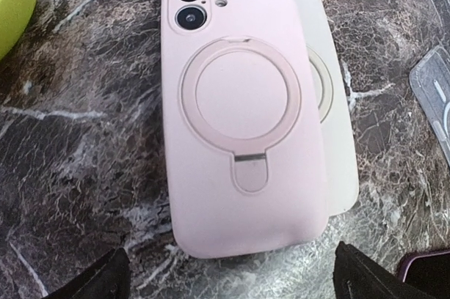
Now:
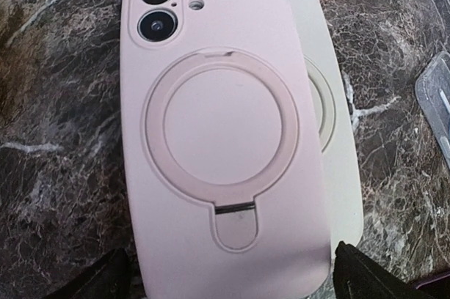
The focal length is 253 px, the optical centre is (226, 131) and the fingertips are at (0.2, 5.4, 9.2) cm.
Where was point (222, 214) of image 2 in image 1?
[239, 161]
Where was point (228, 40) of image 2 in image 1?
[246, 30]
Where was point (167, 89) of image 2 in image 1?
[199, 65]
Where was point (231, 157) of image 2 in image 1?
[248, 117]
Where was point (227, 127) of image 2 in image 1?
[245, 95]
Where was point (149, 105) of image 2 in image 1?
[184, 78]
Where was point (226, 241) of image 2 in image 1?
[242, 184]
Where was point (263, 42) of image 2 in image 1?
[273, 33]
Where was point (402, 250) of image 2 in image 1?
[398, 221]
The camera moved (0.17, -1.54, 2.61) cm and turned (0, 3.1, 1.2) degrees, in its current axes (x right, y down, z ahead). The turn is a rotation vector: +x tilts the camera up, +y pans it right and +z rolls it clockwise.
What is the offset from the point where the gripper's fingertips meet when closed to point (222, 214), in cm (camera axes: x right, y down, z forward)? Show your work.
In image 1: (239, 161)
Lens distortion: small
With the camera's turn undone = (239, 161) rotated by (0, -3.1, -1.2) degrees = (226, 161)
Disparity in y = 161 - 214 = -53 px
Pixels from centre = 161 - 131 = 30 px
Depth = (focal length * move down - pixels from centre * move ahead) / disparity = (253 * (-1.54) - 30 * 2.61) / (-53) = (-389.62 - 78.3) / (-53) = -467.92 / (-53) = 8.8 cm
Right of the camera = (x - centre x) * depth / focal length = (222 - 226) * 8.8 / 253 = -0.1 cm
Down from the camera = (y - centre y) * depth / focal length = (214 - 131) * 8.8 / 253 = 2.9 cm
From the fingertips = (right, down, depth) - fingertips = (-0.1, 2.9, 8.8) - (0.2, 5.4, 9.2) = (-0.3, -2.5, -0.4) cm
Would closing now pinch that exact spot? no
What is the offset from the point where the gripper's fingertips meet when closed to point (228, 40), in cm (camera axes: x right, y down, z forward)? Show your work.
In image 1: (246, 30)
Lens distortion: too large to triangulate
Estimated depth: about 9.4 cm
Right of the camera: about 0.1 cm
Down from the camera: about -3.6 cm
From the fingertips = (right, down, depth) - fingertips = (0.1, -3.6, 9.4) - (0.2, 5.4, 9.2) = (-0.1, -9.0, 0.2) cm
Would closing now pinch that exact spot? no
